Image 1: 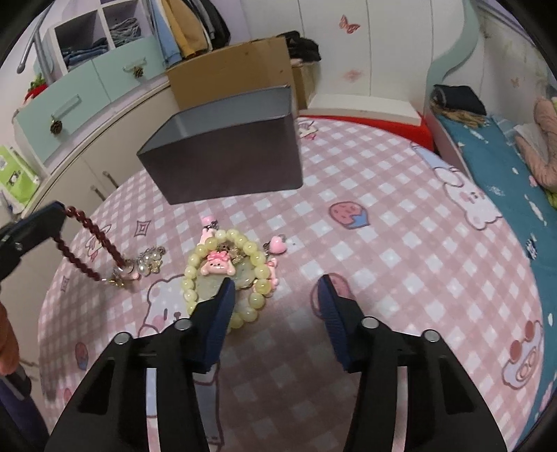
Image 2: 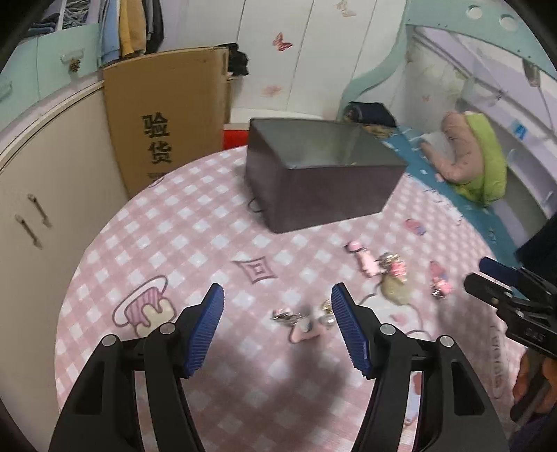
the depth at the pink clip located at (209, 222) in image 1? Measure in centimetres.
approximately 17.3 centimetres
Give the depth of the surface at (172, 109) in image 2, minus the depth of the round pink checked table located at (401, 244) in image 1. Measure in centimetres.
46.0 centimetres
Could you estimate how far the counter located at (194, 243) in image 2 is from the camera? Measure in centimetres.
approximately 16.8 centimetres
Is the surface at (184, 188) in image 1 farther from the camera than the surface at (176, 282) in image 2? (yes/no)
yes
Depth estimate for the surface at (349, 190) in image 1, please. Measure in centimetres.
approximately 17.3 centimetres
